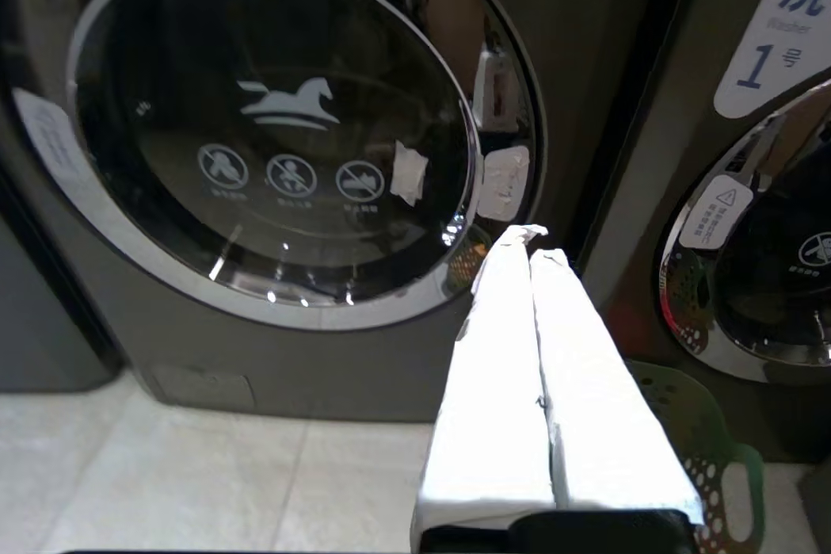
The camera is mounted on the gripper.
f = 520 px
Were the laundry basket near (679, 398) exchanged with an item placed at the very middle of the picture, in which direction, right or left, would the item be carried? Answer: Right
Would someone who claims the laundry basket near (679, 398) lies left of the image centre be mistaken? Answer: Yes
